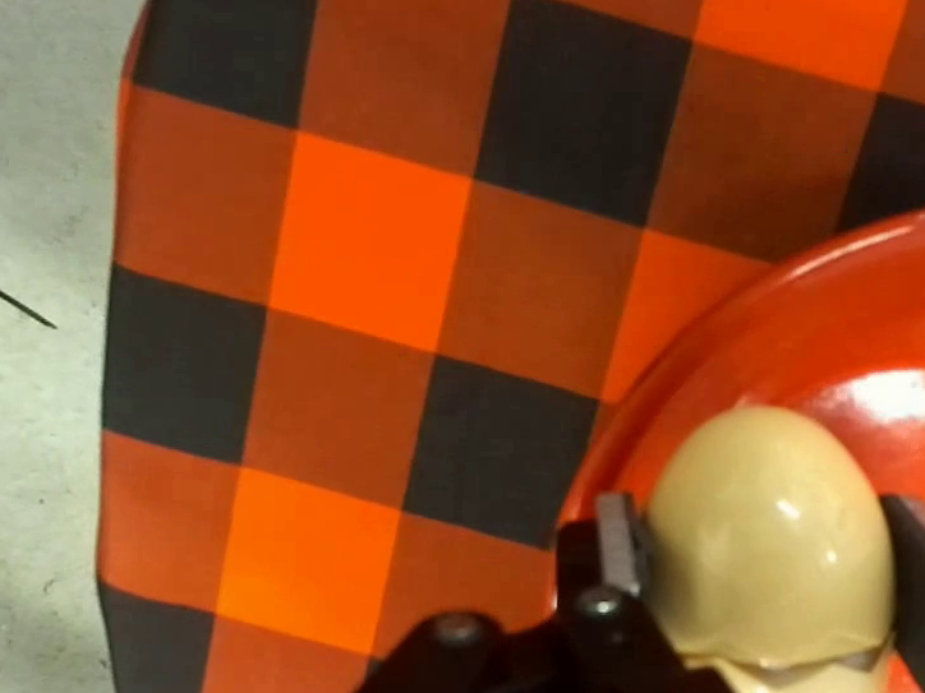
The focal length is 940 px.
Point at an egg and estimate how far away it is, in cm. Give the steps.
Location: (771, 587)
Opposite edges: (767, 407), (771, 667)
Apparent size = sqrt((771 - 767)^2 + (667 - 407)^2) = 260 px
True size ≈ 4.3 cm
Distance from the camera = focal length * true size / apparent size = 940 * 4.3 / 260 = 15.5 cm
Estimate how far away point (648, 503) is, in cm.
16.4
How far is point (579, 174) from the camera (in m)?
0.212
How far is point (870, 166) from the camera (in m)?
0.207
